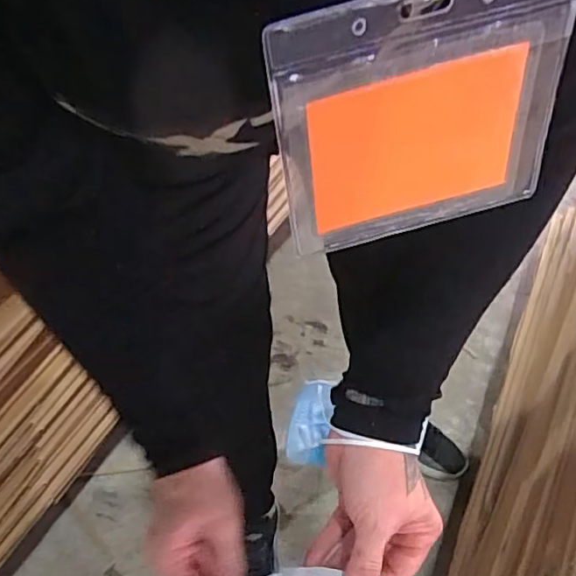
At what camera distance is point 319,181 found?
22.9 cm

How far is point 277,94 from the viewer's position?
206mm

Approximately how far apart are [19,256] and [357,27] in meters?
0.29

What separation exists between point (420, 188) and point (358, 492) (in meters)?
0.20

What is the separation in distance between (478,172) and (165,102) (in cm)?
13.9

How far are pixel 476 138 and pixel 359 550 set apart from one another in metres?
0.25

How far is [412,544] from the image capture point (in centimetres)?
35.3

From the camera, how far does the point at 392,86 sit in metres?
0.21

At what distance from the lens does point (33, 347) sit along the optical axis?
0.84m

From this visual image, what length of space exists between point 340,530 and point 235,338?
0.902ft

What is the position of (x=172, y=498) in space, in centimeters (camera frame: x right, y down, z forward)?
(-8.2, 15.0, 37.8)

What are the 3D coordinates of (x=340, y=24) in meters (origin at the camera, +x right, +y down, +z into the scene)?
(0.016, -0.076, 0.200)

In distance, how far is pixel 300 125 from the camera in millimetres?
214

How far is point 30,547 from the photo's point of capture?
3.015 feet

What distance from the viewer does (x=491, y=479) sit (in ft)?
3.09

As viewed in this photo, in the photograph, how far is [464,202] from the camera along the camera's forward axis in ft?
0.82

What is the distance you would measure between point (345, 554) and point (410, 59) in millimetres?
315

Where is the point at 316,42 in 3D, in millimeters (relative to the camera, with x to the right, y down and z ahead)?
(8, -72, 201)
